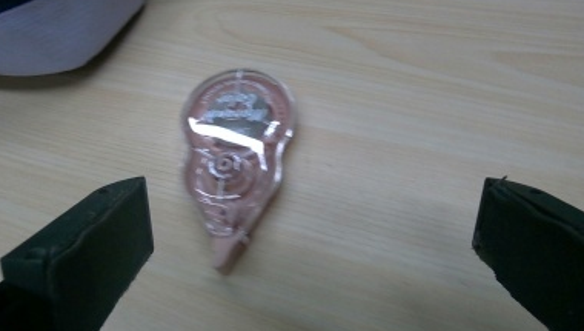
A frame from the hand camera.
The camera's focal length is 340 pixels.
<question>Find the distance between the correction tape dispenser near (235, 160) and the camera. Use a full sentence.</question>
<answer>The depth of the correction tape dispenser near (235, 160) is 5.3 inches.</answer>
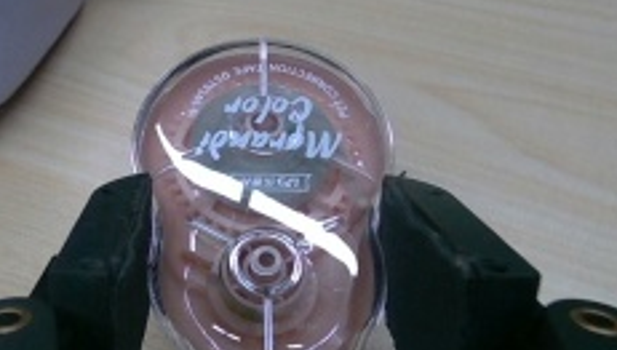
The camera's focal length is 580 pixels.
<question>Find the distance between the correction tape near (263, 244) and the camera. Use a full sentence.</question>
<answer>The depth of the correction tape near (263, 244) is 3.5 inches.</answer>
